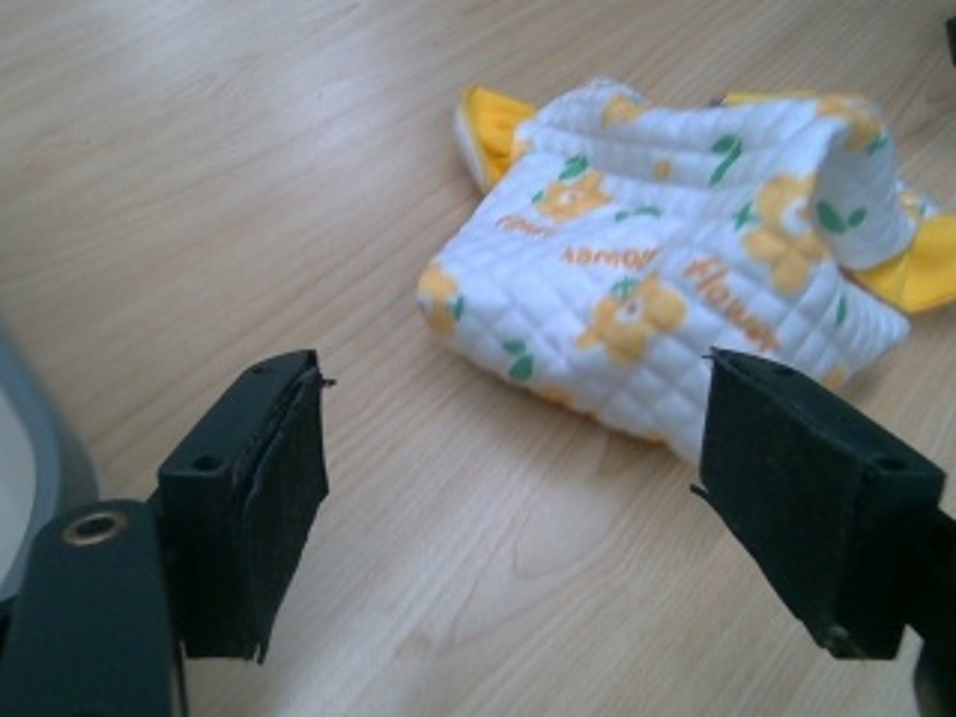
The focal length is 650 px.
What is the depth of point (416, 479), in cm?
21.1
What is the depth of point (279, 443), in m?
0.081
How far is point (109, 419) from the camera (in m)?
0.225
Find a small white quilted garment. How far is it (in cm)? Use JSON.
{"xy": [667, 231], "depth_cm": 20.5}
